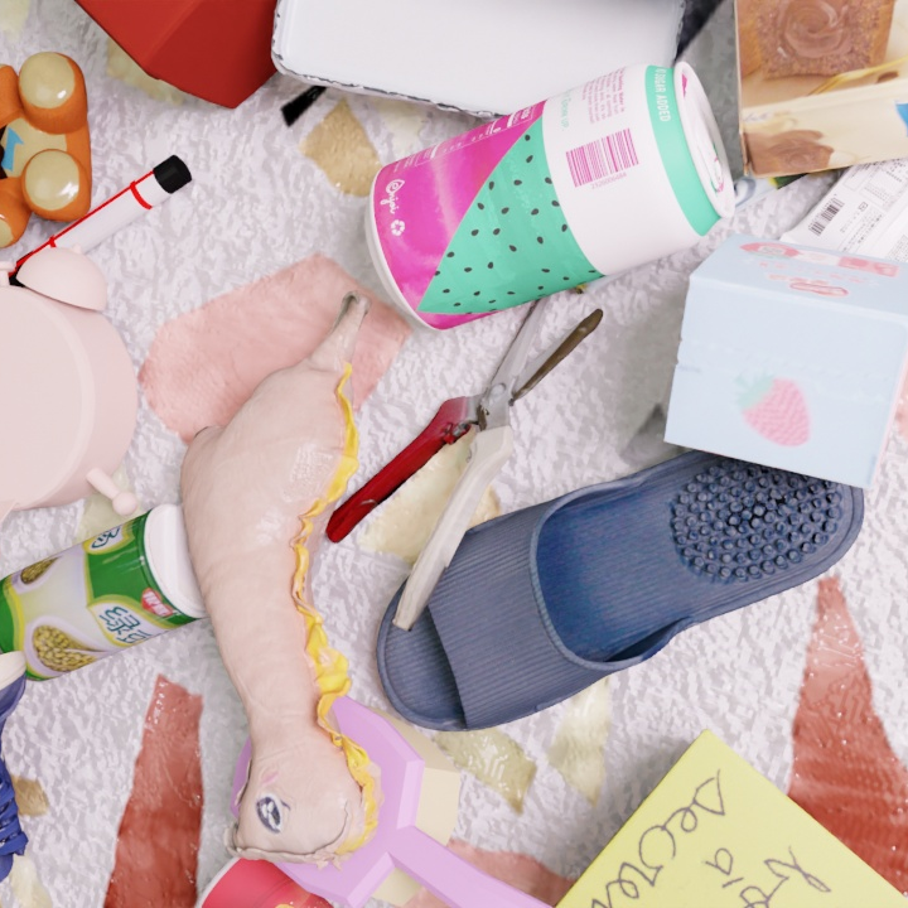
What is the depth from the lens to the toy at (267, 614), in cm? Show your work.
Edges: (344, 299), (355, 848)
True size parallel to the image plane ~ 27.5 cm
Size in the image = sqrt((355 - 344)**2 + (848 - 299)**2) = 549 px
Focal length ~ 1160 px
Distance from the camera = focal length * true size / size in the image = 1160 * 27.5 / 549 = 58.1 cm
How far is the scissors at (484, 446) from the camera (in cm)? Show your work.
Edges: (598, 308), (402, 629)
True size parallel to the image plane ~ 19.5 cm
Size in the image = sqrt((598 - 402)**2 + (629 - 308)**2) = 376 px
Distance from the camera = focal length * true size / size in the image = 1160 * 19.5 / 376 = 60.2 cm
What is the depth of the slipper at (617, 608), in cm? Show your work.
Edges: (399, 715), (863, 491)
True size parallel to the image plane ~ 24.9 cm
Size in the image = sqrt((863 - 399)**2 + (715 - 491)**2) = 515 px
Distance from the camera = focal length * true size / size in the image = 1160 * 24.9 / 515 = 56.1 cm
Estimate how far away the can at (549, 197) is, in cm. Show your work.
Edges: (375, 264), (719, 132)
True size parallel to the image plane ~ 17.9 cm
Size in the image = sqrt((719 - 375)**2 + (264 - 132)**2) = 368 px
Distance from the camera = focal length * true size / size in the image = 1160 * 17.9 / 368 = 56.4 cm
